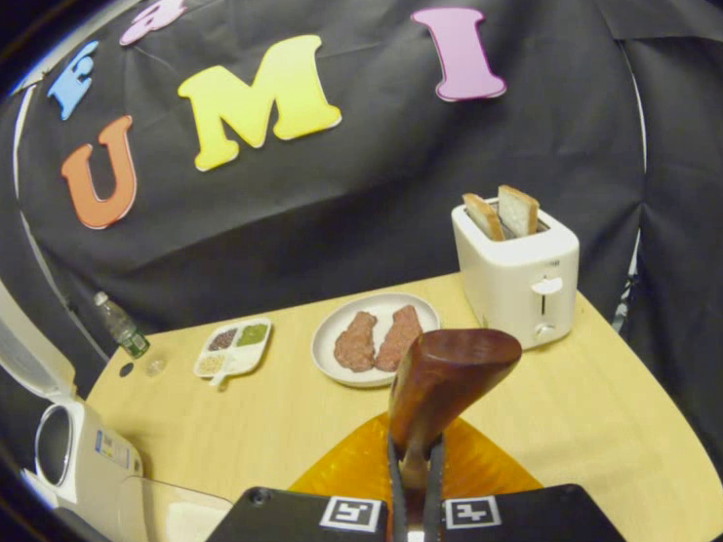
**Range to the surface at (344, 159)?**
roughly 638 mm

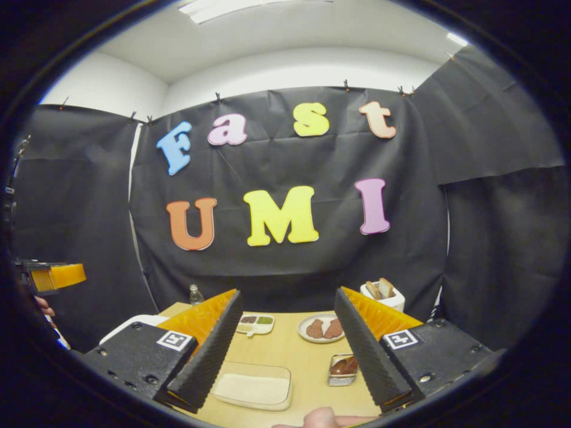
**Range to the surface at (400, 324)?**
roughly 77 mm

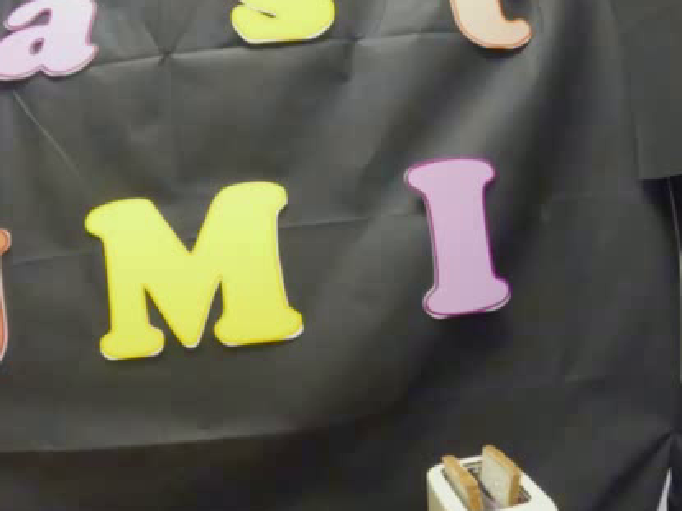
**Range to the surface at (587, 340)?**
roughly 935 mm

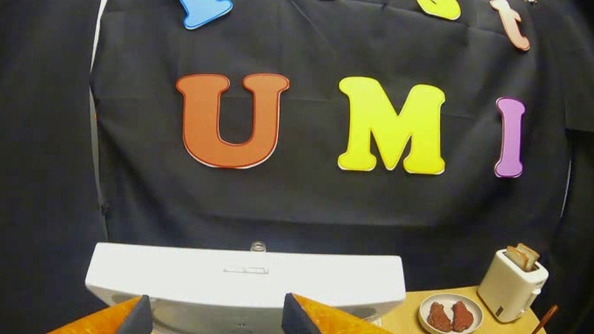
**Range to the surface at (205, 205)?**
roughly 758 mm

